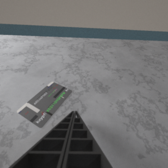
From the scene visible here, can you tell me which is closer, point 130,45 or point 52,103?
point 52,103

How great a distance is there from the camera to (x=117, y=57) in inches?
12.32

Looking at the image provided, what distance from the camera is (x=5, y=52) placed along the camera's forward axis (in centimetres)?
28.6

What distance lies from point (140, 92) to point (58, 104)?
0.17m

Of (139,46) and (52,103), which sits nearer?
(52,103)

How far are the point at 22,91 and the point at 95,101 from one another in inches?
5.60

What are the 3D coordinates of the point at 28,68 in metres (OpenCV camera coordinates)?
(-0.143, -0.040, 0.238)

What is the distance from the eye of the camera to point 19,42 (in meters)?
0.35

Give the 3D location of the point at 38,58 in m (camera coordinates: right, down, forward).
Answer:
(-0.132, -0.073, 0.273)

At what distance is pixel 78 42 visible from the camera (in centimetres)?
38.6

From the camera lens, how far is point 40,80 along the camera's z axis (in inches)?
8.17

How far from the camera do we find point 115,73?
0.25m

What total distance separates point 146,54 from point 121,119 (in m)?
0.30

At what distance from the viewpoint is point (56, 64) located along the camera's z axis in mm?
257

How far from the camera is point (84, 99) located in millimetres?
180

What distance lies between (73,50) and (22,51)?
16.4 centimetres
